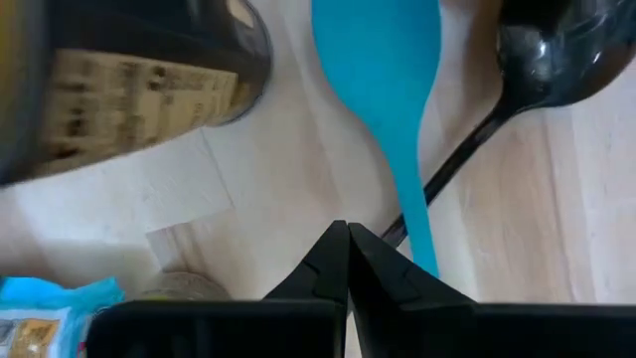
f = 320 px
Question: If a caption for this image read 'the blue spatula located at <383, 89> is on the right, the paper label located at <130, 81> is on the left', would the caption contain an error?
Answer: no

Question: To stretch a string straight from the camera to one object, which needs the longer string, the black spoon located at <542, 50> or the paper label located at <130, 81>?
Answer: the black spoon

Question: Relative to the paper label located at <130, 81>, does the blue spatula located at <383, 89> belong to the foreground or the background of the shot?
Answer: the background

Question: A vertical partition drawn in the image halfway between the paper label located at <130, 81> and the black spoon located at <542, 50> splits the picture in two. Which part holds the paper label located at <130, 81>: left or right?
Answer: left

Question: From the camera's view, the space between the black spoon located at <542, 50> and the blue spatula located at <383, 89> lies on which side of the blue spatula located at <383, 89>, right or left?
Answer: right

